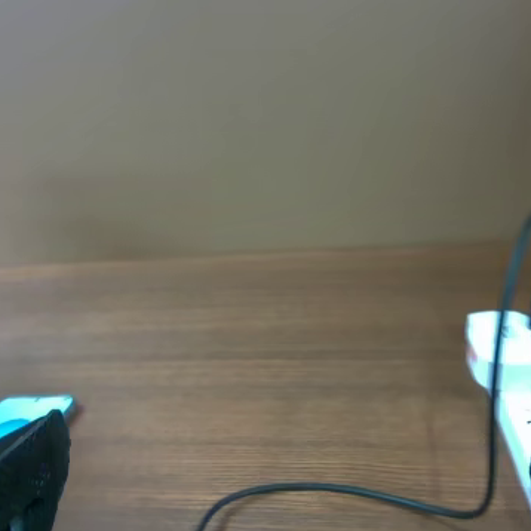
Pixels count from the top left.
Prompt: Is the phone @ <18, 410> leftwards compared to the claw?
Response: yep

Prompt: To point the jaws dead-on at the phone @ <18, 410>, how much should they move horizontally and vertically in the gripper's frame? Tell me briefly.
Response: Move the gripper 9.1in to the left and 7.7in down.

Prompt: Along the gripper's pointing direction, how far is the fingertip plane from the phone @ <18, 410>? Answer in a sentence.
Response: Measured along the approach axis, the fingertips are short of the phone @ <18, 410> by 9.0in.

